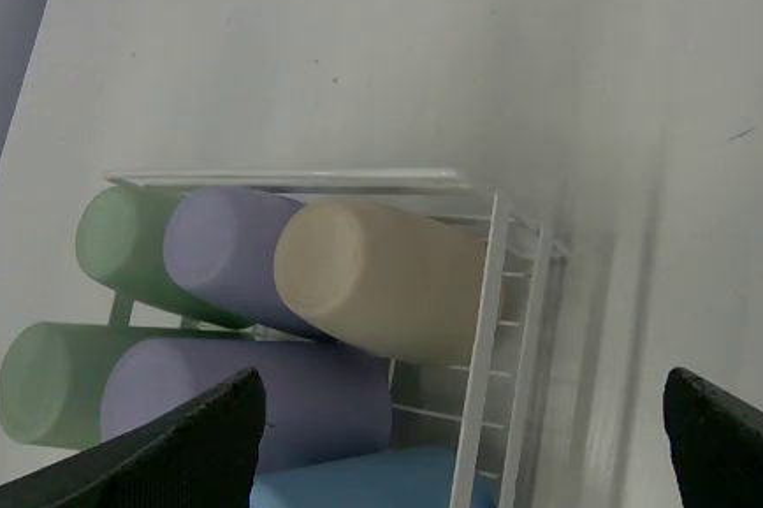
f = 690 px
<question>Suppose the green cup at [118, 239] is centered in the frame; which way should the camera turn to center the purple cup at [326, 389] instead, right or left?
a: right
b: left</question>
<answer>a</answer>
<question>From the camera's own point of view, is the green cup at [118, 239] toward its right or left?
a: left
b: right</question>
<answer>a</answer>
